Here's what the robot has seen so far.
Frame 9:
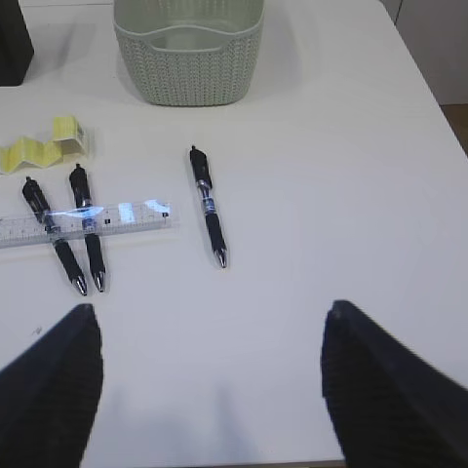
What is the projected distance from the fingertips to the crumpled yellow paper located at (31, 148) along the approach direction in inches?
I'd say 14.4 inches.

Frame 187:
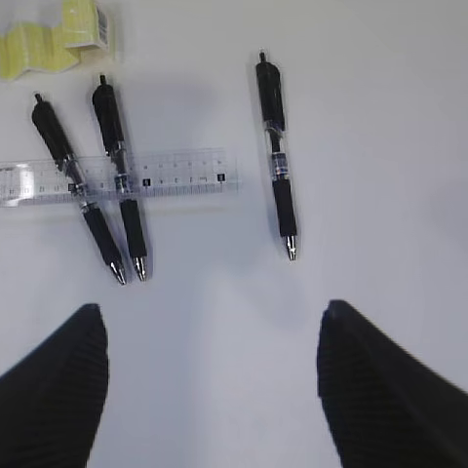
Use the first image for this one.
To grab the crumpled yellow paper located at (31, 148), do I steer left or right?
Left, I think.

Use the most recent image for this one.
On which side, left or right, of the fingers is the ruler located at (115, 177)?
That's left.

